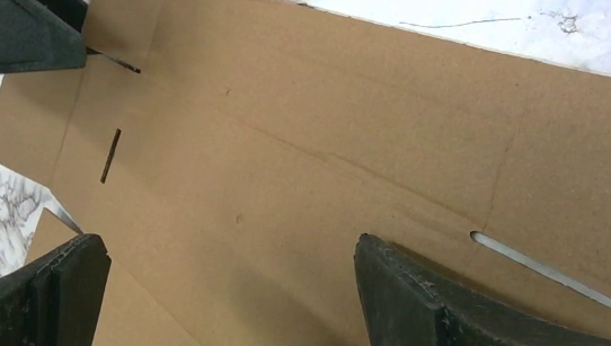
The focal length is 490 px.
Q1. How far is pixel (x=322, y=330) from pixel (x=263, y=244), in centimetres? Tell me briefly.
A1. Close to 3.9 cm.

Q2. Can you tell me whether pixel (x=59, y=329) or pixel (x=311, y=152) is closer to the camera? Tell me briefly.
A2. I'd say pixel (x=59, y=329).

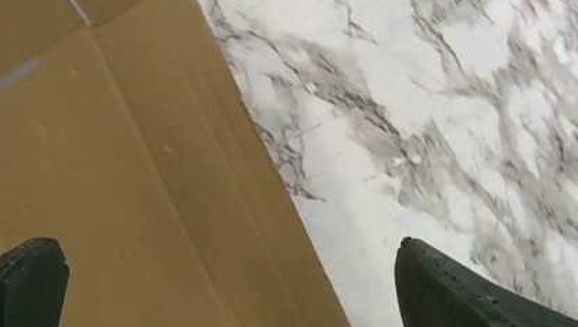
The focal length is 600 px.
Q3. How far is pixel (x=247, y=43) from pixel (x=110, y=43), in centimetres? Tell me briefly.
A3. Close to 8.6 cm.

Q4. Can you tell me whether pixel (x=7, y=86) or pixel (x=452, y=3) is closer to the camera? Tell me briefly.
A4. I'd say pixel (x=7, y=86).

